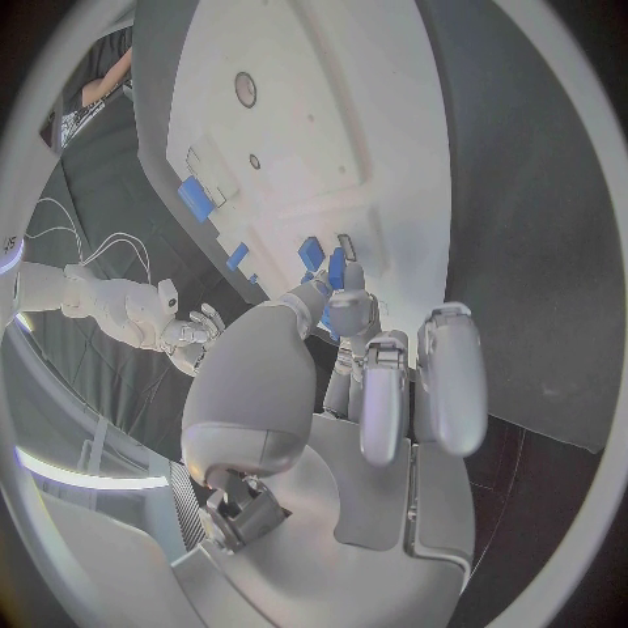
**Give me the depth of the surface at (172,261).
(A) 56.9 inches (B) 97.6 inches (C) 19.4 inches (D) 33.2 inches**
D

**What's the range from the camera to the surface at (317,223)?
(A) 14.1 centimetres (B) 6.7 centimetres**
A

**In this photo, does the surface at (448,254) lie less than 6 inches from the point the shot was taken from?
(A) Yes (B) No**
A

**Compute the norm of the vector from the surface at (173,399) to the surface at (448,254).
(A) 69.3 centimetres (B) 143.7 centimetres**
B

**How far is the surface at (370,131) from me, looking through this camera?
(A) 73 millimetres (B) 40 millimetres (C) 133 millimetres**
A

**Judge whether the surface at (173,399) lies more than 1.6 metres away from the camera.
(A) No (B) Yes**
A

